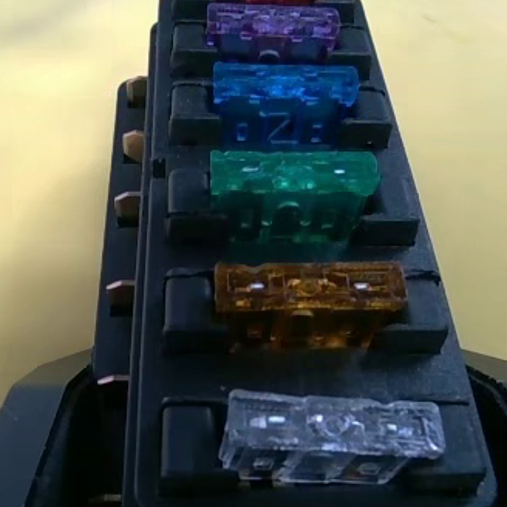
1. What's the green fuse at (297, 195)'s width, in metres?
~0.011 m.
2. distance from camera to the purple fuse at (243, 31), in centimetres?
~9.8 cm.
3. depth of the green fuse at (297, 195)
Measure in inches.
~2.9 in.
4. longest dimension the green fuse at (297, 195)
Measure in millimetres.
~19 mm.
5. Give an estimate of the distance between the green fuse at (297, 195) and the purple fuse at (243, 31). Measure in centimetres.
~3.9 cm.
